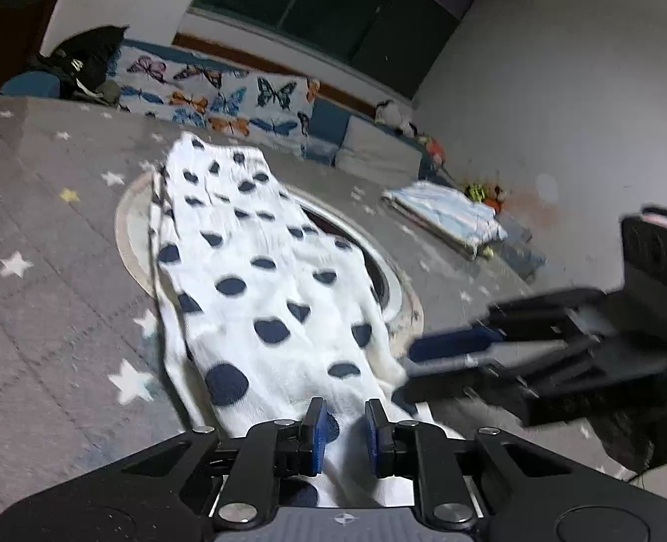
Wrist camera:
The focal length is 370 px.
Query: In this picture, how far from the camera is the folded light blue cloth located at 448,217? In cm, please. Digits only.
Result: 65
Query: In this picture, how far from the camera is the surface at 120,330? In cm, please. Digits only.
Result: 18
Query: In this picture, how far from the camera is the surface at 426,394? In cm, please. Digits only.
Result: 17
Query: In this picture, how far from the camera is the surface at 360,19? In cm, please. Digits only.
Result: 248
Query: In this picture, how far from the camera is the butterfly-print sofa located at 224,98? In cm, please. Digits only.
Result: 170
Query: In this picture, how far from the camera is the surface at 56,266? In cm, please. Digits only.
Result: 19
